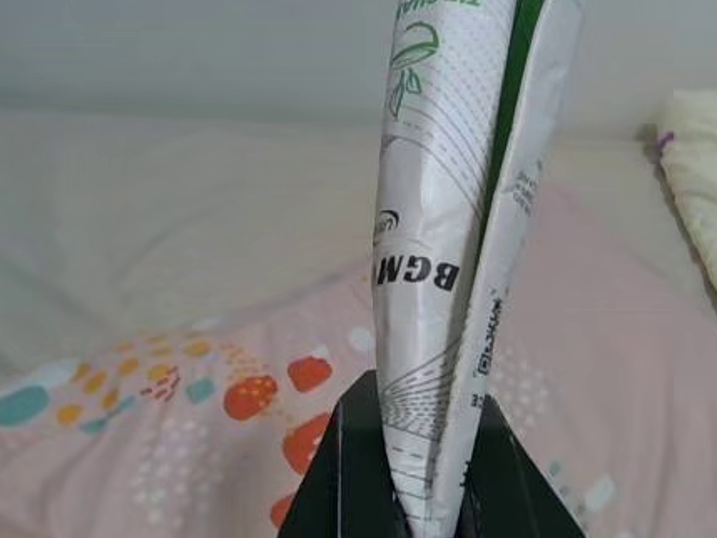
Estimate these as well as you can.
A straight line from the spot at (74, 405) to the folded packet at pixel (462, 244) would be 40.9 cm long.
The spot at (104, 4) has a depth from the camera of 83.2 cm.
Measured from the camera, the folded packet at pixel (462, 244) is 7.5 cm away.
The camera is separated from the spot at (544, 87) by 8.0 cm.
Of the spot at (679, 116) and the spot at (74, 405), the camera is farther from the spot at (679, 116).
